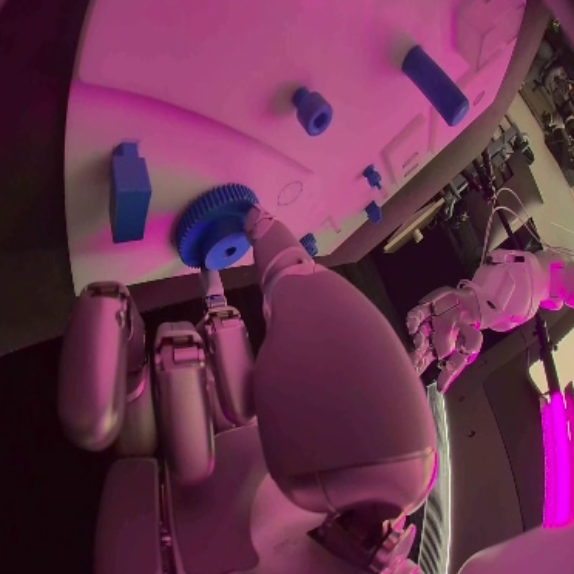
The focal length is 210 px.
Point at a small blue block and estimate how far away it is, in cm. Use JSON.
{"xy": [130, 190], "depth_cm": 5.5}
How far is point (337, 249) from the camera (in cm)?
40.6
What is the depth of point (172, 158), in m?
0.08
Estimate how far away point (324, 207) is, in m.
0.21
